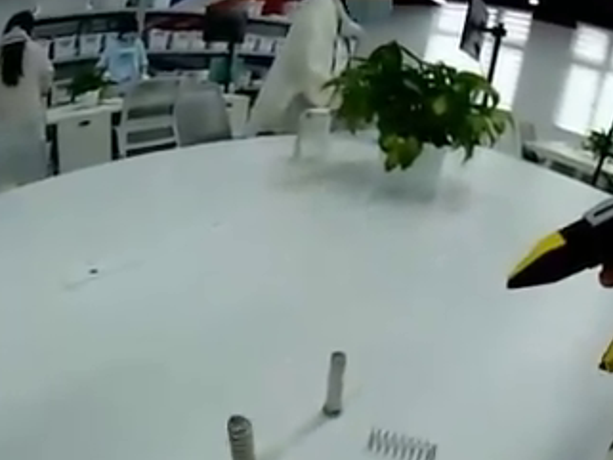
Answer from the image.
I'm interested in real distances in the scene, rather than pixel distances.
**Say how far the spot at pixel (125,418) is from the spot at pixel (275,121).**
Around 57.6 in.

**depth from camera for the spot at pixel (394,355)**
About 14.4 in.

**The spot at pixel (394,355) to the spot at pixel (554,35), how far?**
I'd say 234.1 in.

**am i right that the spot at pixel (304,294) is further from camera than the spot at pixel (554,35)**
no

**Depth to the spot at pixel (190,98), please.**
Maybe 101.9 in.

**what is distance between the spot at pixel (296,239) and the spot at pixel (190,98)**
Somewhere around 91.8 in.

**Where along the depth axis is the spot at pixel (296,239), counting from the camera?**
Roughly 23.7 in.

